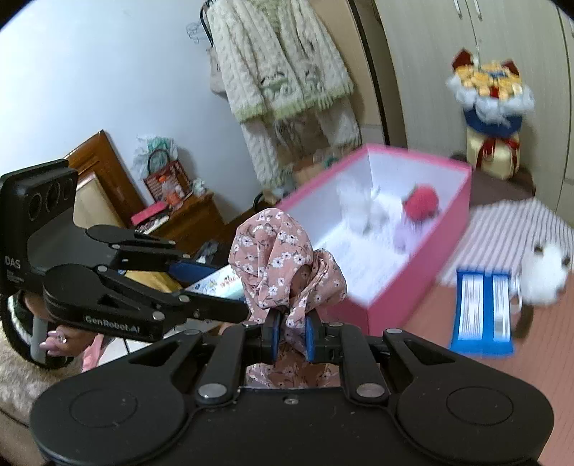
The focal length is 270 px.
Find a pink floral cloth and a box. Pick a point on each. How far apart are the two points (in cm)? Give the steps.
Pink floral cloth: at (276, 262), depth: about 12.3 cm
Box: at (391, 169), depth: about 44.3 cm
Difference across the image: about 24.7 cm
Depth difference = 44.3 - 12.3 = 32.0 cm
Straight-line distance = sqrt(difference across the image^2 + depth difference^2) = sqrt(24.7^2 + 32.0^2) = 40.4 cm
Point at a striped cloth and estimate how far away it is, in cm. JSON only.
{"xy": [505, 228], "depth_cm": 33.9}
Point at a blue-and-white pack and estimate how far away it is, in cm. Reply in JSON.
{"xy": [481, 331], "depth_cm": 23.8}
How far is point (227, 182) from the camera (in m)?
1.658
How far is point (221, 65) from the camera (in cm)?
82.0
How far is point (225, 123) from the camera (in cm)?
148.1
